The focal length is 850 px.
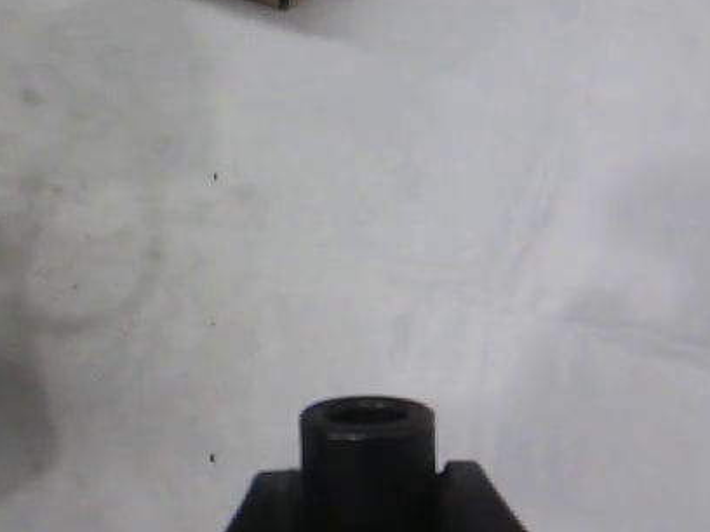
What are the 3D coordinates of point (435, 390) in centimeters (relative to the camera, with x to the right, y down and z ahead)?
(2.8, 4.2, 29.0)

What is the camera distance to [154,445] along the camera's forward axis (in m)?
0.285

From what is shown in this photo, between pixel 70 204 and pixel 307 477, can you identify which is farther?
pixel 70 204

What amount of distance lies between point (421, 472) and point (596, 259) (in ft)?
0.699

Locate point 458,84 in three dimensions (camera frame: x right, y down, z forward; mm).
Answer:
(39, -68, 321)

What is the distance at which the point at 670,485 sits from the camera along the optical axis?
0.281 m

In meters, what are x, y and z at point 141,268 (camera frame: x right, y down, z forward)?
(-0.075, 0.001, 0.302)

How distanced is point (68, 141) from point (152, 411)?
4.11 inches

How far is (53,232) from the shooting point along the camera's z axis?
0.305 meters

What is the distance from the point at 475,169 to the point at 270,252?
8.1 centimetres

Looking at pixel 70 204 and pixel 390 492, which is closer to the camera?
pixel 390 492

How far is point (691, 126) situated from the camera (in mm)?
315

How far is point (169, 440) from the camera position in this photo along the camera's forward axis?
0.286 metres

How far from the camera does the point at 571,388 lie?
0.951 feet

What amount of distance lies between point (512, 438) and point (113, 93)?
0.626ft

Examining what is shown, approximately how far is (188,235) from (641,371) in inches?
6.48

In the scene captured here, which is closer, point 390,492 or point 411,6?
point 390,492

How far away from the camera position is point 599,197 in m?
0.308

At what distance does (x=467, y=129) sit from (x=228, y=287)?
0.345 feet

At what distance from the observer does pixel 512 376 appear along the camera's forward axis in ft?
0.955

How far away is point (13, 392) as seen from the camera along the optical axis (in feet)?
0.951
